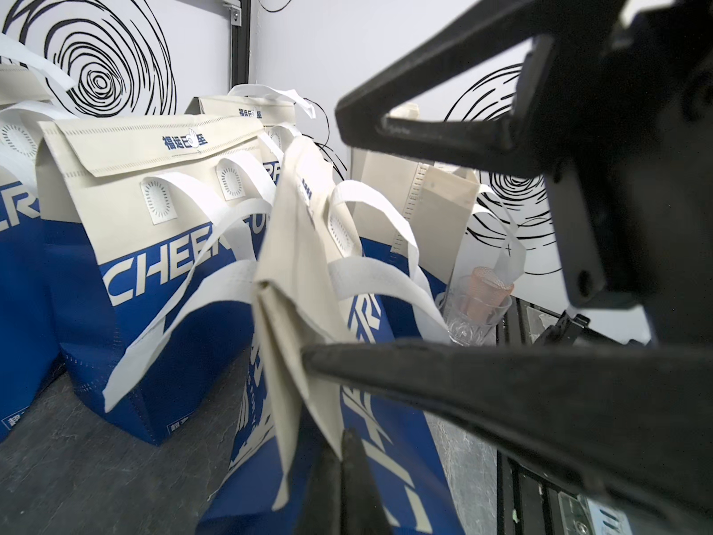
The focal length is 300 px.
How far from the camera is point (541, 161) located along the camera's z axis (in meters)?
0.113

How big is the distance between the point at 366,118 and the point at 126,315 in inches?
8.79

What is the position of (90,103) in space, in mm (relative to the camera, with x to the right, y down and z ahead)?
(-457, -263, 487)

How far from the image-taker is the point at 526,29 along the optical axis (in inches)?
3.05

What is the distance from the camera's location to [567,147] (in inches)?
4.12

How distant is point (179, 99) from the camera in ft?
2.065

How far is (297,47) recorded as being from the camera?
0.668 metres

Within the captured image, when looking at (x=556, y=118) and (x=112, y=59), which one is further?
(x=112, y=59)

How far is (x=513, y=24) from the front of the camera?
0.076m

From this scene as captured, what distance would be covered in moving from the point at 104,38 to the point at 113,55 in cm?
2.4

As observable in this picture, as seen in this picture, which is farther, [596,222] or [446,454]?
[446,454]

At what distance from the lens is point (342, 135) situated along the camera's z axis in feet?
0.345

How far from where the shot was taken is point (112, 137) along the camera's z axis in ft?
0.636

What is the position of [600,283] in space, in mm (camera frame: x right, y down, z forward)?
(68, 4, 88)

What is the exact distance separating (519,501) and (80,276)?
0.464 metres

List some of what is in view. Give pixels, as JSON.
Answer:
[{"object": "white handles", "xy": [376, 280]}]

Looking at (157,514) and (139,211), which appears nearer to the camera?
(139,211)

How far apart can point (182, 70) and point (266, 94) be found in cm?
32.3
